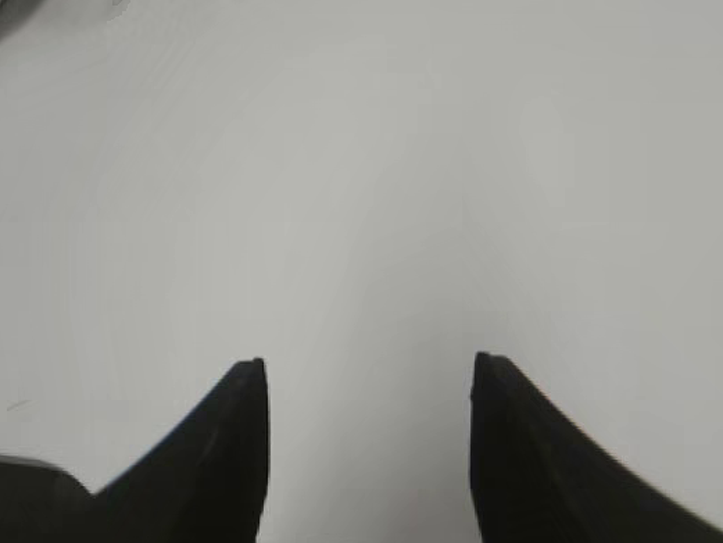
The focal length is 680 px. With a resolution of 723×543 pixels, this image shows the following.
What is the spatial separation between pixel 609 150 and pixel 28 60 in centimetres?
36.5

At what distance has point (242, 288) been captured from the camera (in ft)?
1.196

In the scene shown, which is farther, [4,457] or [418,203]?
[418,203]

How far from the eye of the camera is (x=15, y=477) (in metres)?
0.314

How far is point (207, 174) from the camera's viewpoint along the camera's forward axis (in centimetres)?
39.8

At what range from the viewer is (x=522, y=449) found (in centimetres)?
9.0

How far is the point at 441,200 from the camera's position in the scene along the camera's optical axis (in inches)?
15.59

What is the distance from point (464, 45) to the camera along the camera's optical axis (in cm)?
45.3

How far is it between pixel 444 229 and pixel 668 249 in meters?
0.127

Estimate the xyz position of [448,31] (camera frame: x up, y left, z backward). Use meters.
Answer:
(0.162, -0.059, -0.459)

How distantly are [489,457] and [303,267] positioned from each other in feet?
0.892

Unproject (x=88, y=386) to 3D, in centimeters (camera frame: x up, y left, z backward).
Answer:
(-5.6, 13.2, -33.6)

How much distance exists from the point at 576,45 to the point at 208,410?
0.431m

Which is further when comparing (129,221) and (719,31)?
(719,31)

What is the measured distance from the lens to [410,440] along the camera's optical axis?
32.8 centimetres

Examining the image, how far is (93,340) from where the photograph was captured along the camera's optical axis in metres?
0.348

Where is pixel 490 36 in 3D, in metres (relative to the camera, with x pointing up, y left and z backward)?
(0.158, -0.087, -0.458)

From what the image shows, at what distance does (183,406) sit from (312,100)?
0.204 meters

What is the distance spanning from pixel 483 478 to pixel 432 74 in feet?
1.207

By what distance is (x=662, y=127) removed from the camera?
42.5cm

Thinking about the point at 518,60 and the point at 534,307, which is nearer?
the point at 534,307
